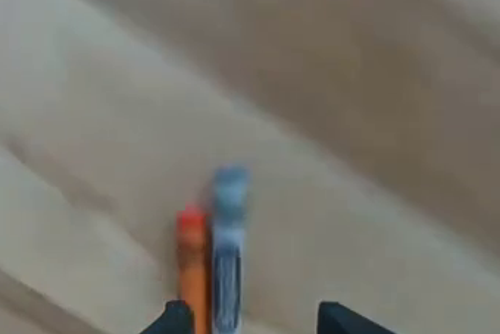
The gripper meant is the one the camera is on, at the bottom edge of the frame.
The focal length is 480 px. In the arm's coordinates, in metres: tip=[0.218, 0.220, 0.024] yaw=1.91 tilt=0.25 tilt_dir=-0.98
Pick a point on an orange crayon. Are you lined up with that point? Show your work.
Orange crayon: pixel (190, 218)
Spot straight below the gripper: (281, 258)
Offset right in the picture ≈ -0.027 m
Offset up in the picture ≈ 0.012 m
Picture right, in the arm's axes = (cos(yaw), sin(yaw)) = (cos(1.91), sin(1.91)) = (-0.333, 0.943)
Picture up, in the arm's axes = (-sin(yaw), cos(yaw)) = (-0.943, -0.333)
Move = offset right * picture right + offset up * picture up = -0.027 * (-0.333, 0.943) + 0.012 * (-0.943, -0.333) = (-0.002, -0.029) m
Goal = tip + move = (0.218, 0.220) + (-0.002, -0.029) = (0.216, 0.191) m
Distance to move = sqrt((-0.002)^2 + (-0.029)^2) = 0.029 m
Lined up (within 0.02 m)? 0.029 >= 0.02, so no
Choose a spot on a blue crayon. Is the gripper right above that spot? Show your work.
Blue crayon: pixel (230, 187)
Spot straight below the gripper: (281, 258)
Offset right in the picture ≈ -0.015 m
Offset up in the picture ≈ 0.021 m
Picture right, in the arm's axes = (cos(yaw), sin(yaw)) = (cos(1.91), sin(1.91)) = (-0.333, 0.943)
Picture up, in the arm's axes = (-sin(yaw), cos(yaw)) = (-0.943, -0.333)
Move = offset right * picture right + offset up * picture up = -0.015 * (-0.333, 0.943) + 0.021 * (-0.943, -0.333) = (-0.015, -0.021) m
Goal = tip + move = (0.218, 0.220) + (-0.015, -0.021) = (0.203, 0.199) m
Distance to move = sqrt((-0.015)^2 + (-0.021)^2) = 0.026 m
Lined up (within 0.02 m)? 0.026 >= 0.02, so no
